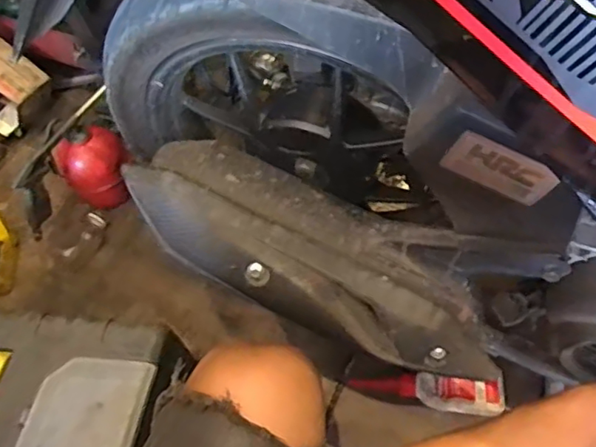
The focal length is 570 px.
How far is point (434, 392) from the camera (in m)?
0.72
